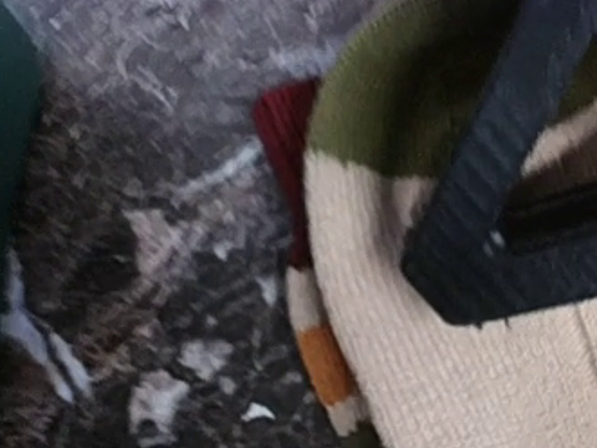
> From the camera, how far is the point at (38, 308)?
That's 5.4 in.
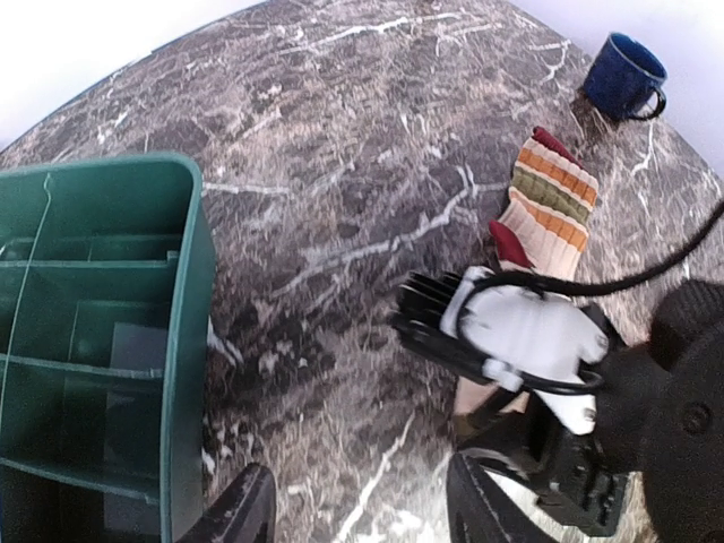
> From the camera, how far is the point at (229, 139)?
That's 12.4 in.
